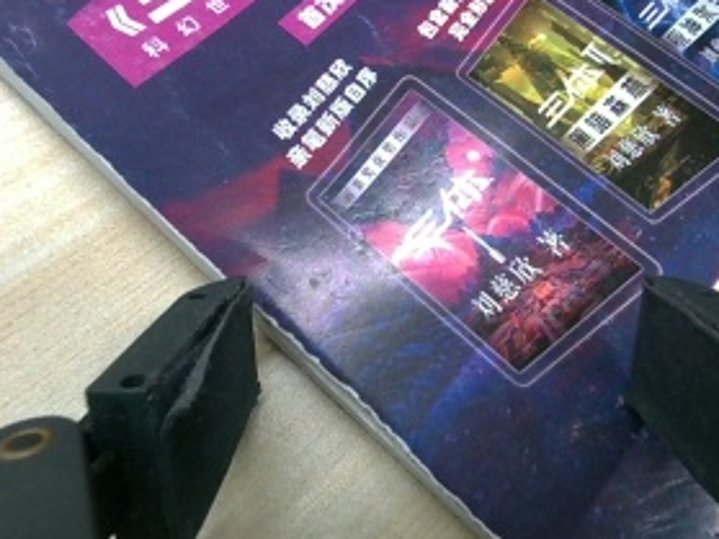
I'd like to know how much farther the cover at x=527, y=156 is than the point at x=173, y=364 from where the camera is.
48 mm.
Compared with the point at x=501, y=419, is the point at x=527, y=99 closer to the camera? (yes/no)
No.
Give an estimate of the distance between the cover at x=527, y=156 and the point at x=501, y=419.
57 mm.
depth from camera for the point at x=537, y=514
86 mm.
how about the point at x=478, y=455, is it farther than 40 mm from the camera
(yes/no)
Yes.
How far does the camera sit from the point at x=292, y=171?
104 mm.
